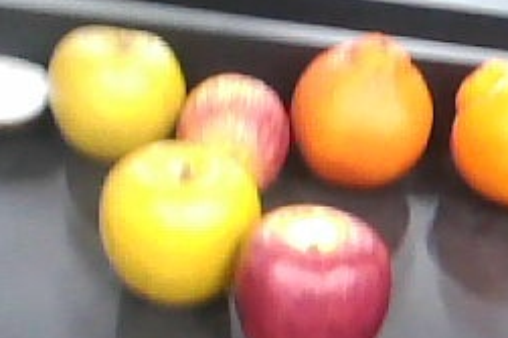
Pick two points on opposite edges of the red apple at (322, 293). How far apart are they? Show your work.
Real span ≈ 7.5 cm
Endpoints: (240, 260), (383, 317)
Apparent span = √((383 − 240)² + (317 − 260)²) = 154 px
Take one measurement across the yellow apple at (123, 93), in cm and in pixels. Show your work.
Real span ≈ 8.0 cm
Endpoints: (51, 93), (185, 93)
Apparent span = 185 − 51 = 134 px
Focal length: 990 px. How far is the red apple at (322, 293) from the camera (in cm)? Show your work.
Distance = focal length × real span ÷ apparent span = 990 × 7.5 ÷ 154 = 48.2 cm
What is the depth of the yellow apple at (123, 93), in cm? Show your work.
Distance = focal length × real span ÷ apparent span = 990 × 8.0 ÷ 134 = 59.1 cm
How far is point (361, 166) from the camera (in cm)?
64.8
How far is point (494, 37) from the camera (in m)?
0.819
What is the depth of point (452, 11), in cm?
80.2
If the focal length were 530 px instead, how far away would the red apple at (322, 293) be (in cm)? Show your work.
Distance = focal length × real span ÷ apparent span = 530 × 7.5 ÷ 154 = 25.8 cm
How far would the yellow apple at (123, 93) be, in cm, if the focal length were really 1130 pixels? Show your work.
Distance = focal length × real span ÷ apparent span = 1130 × 8.0 ÷ 134 = 67.5 cm
